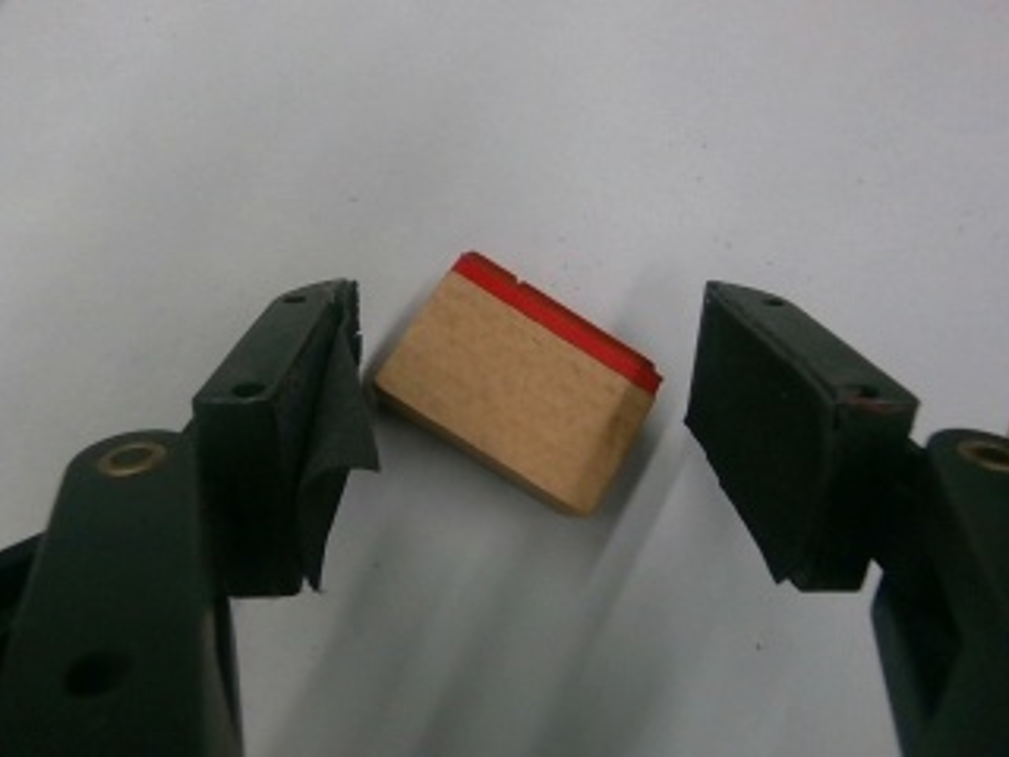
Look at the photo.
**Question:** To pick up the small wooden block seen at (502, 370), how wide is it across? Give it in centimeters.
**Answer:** 2.4 centimeters

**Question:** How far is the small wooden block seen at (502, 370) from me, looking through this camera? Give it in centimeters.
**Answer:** 9.6 centimeters

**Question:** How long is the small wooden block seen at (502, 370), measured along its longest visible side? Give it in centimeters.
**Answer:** 3.4 centimeters

